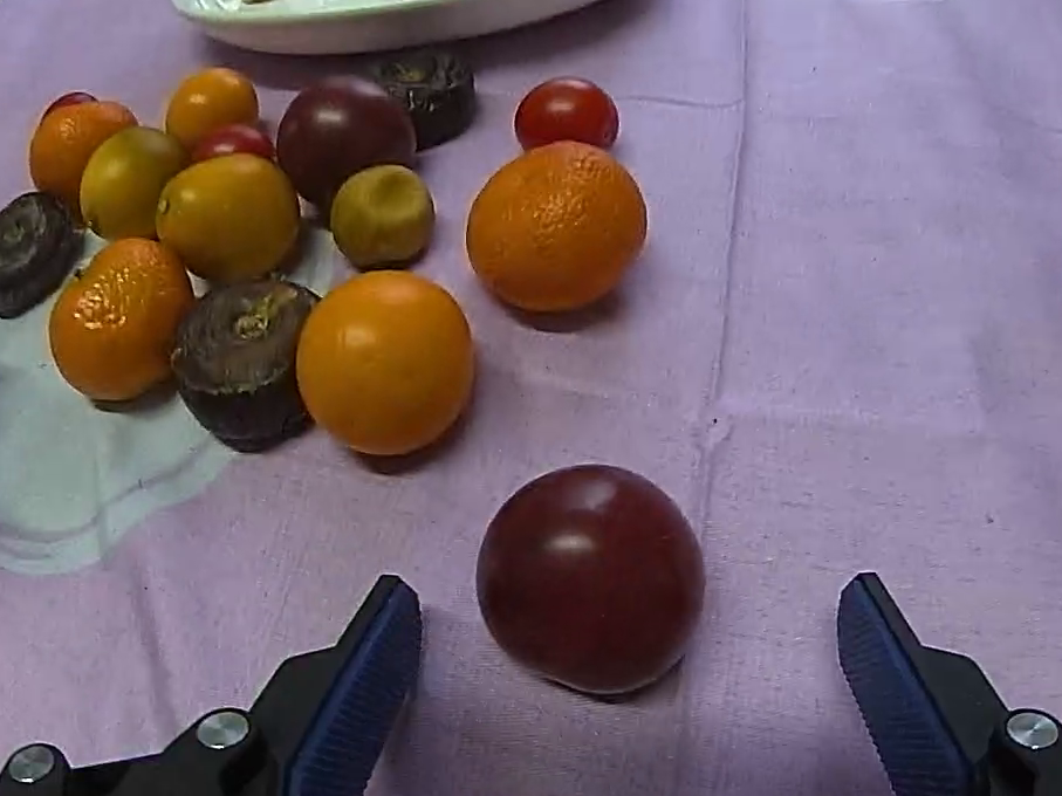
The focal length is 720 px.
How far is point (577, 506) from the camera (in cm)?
11.0
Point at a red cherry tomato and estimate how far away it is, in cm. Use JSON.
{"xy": [566, 107], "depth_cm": 20.1}
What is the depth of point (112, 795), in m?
0.061
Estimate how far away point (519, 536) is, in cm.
11.0
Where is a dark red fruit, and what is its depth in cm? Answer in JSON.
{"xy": [591, 571], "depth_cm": 10.5}
